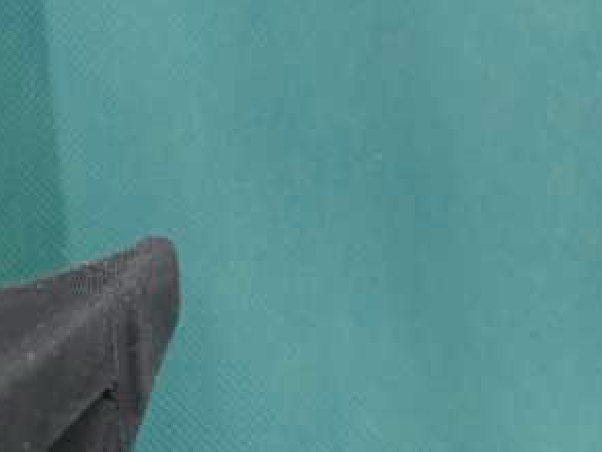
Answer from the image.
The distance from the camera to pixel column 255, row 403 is 251 mm.
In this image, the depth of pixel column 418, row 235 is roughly 253 mm.
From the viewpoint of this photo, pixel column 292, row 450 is 250 mm away.
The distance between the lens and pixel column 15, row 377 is 118 mm.
